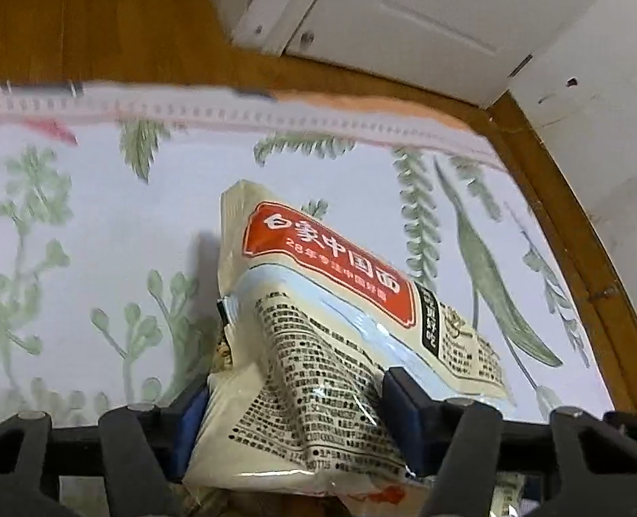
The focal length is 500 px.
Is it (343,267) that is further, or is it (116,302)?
(116,302)

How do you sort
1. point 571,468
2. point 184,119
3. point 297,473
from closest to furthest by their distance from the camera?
point 571,468
point 297,473
point 184,119

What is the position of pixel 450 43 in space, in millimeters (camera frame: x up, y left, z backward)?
(638, -395, -1364)

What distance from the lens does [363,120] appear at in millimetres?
414

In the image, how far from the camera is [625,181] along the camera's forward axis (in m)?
1.328

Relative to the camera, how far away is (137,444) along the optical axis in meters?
0.084

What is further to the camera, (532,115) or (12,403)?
(532,115)

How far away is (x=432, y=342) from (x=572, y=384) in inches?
9.97

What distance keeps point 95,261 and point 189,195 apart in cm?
7.2

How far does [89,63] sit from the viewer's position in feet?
3.006

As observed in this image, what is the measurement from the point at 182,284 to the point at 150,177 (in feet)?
0.233

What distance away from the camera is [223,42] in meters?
1.152

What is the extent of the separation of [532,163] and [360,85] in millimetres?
669

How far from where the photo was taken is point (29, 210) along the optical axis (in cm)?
22.9

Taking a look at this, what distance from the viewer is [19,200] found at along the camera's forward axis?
23.0cm

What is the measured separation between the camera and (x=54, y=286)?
0.711 ft

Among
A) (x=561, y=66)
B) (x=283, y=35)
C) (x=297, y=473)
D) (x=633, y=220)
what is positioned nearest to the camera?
(x=297, y=473)

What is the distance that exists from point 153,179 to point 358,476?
0.210m

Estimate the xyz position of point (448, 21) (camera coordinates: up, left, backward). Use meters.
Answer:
(0.670, -0.374, -1.283)

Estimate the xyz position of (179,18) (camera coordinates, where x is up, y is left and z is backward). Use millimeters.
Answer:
(603, 341, -1125)

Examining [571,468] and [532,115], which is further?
[532,115]

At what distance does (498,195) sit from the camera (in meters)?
0.459

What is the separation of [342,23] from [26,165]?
1.123 meters
